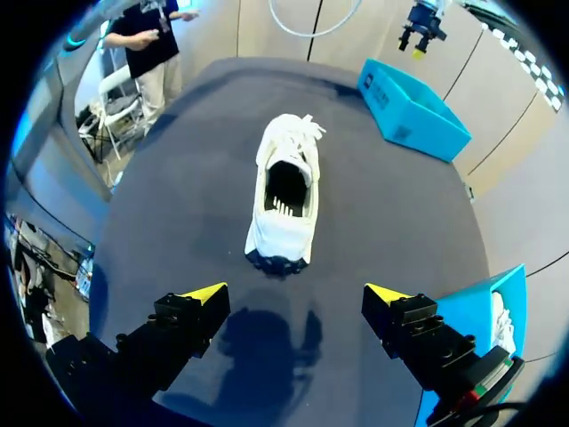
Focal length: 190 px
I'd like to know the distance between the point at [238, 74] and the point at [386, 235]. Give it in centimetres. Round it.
Roughly 71 cm in a straight line.
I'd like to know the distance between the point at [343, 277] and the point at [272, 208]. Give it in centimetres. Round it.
Roughly 15 cm in a straight line.
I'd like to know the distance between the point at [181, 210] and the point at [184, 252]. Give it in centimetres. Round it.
Roughly 7 cm in a straight line.
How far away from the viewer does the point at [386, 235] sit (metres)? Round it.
Depth: 0.31 m.
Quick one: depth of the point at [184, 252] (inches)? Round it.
Roughly 10 in.
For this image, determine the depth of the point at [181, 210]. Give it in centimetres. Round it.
About 27 cm from the camera.
